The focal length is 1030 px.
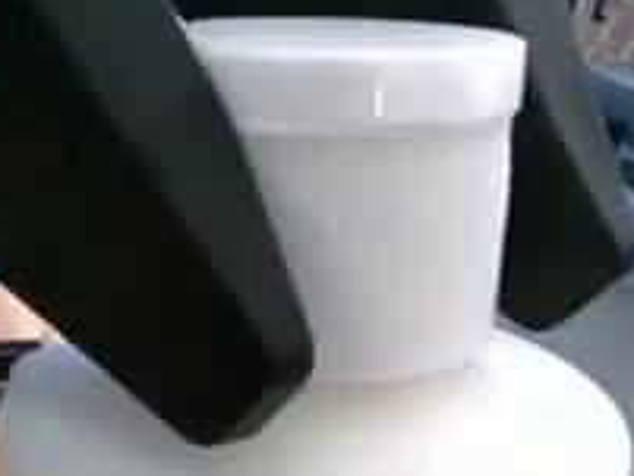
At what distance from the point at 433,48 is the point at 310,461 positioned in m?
0.027

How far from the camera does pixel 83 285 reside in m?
0.062

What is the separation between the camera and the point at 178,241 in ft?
0.187

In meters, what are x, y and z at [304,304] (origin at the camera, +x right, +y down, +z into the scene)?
(-0.001, 0.004, 0.066)

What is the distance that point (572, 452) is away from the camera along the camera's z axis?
0.244ft

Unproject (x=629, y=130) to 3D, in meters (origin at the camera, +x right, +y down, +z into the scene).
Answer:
(1.029, -0.347, 3.615)

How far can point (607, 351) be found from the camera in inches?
118.25

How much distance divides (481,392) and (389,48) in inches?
1.01

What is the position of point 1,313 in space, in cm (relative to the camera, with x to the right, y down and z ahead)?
(-22.7, 5.4, 71.8)

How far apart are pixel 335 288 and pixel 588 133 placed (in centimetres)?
2.8

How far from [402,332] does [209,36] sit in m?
0.023

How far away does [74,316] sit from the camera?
0.064m

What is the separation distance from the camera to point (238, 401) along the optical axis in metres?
0.060

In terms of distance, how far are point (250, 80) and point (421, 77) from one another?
0.41 inches

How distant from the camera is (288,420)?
6.8cm

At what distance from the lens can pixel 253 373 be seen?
0.058 m

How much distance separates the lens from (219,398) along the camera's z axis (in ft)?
0.197

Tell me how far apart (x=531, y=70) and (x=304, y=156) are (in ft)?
0.082
